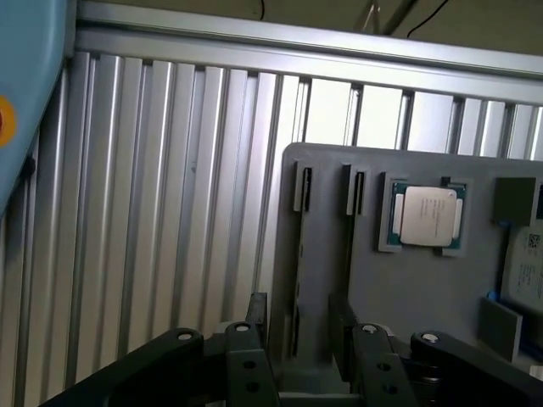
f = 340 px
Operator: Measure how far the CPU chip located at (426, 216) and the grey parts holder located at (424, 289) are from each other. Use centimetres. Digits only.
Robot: 5.9
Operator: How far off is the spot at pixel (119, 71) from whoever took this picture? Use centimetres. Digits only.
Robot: 25.0
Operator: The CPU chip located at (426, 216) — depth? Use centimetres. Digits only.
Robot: 23.7
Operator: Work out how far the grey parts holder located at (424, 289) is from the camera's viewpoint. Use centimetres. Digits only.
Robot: 25.4
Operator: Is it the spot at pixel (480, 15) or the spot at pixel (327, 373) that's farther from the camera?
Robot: spot at pixel (480, 15)
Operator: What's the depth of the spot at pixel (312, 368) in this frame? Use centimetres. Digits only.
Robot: 25.8
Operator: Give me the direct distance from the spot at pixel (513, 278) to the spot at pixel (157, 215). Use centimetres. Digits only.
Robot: 26.6
